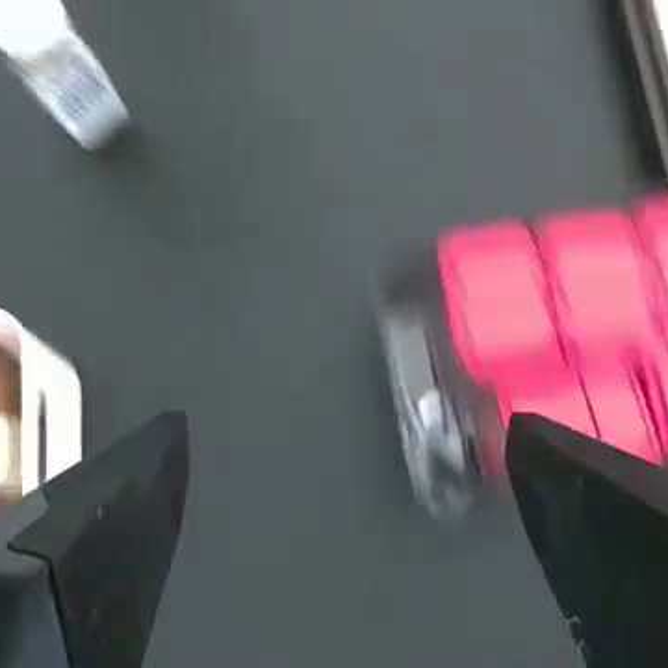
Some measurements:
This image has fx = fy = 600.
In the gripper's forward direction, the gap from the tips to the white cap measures 29cm.
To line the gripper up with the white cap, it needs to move 17cm left.
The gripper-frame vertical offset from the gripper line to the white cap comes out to 10cm up.
